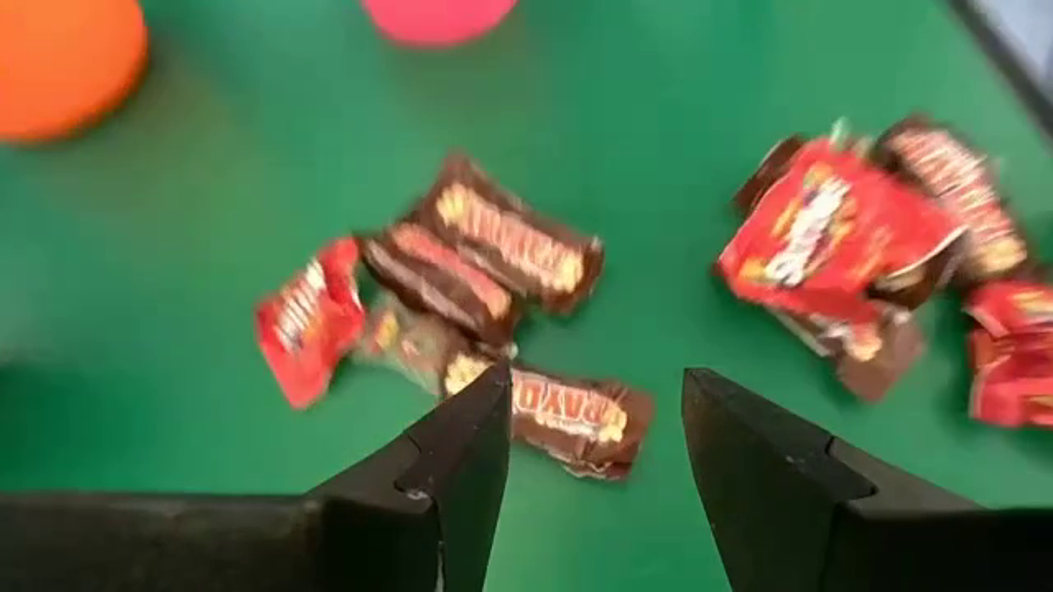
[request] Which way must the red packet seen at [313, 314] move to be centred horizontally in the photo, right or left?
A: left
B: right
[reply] B
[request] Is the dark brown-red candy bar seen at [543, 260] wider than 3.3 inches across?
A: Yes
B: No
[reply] B
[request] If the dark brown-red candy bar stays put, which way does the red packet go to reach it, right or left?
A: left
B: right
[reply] B
